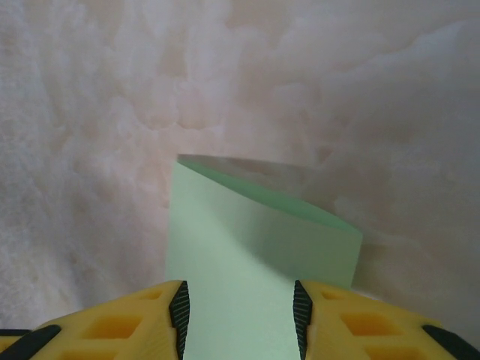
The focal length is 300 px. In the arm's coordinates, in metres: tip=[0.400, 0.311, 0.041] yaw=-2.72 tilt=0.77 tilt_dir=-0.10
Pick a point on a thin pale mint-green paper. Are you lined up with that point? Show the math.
Thin pale mint-green paper: at (244, 239)
Going straight down, the gripper lands at: (286, 269)
Error right in the image ~ -0.020 m
Error up in the image ~ 0.008 m
Image right, in the arm's axes = (cos(yaw), sin(yaw)) = (cos(-2.72), sin(-2.72)) = (-0.912, -0.409)
Image up, in the arm's axes = (-sin(yaw), cos(yaw)) = (0.409, -0.912)
Move = error right * image right + error up * image up = -0.020 * (-0.912, -0.409) + 0.008 * (0.409, -0.912) = (0.022, 0.001) m
New position = tip + move = (0.400, 0.311) + (0.022, 0.001) = (0.422, 0.312) m
Distance to move = sqrt(0.022**2 + 0.001**2) = 0.022 m
Lined up (within 0.02 m)? 0.022 >= 0.02, so no
